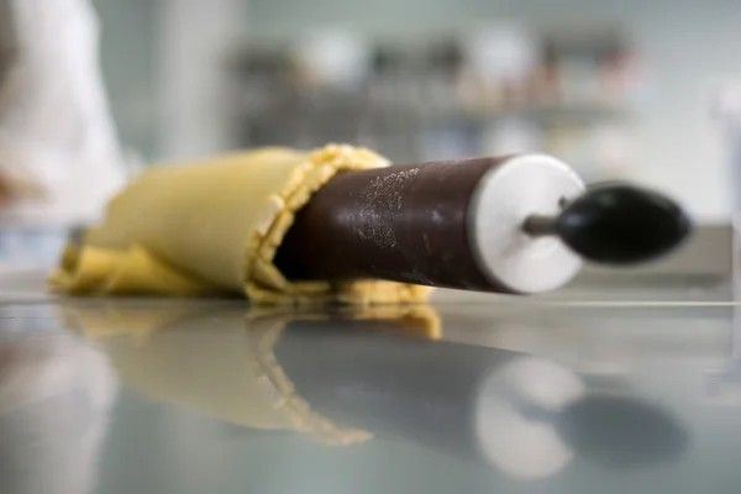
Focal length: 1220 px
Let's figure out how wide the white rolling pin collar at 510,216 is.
around 7.3 centimeters
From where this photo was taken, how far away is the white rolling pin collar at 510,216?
around 64.0 centimeters
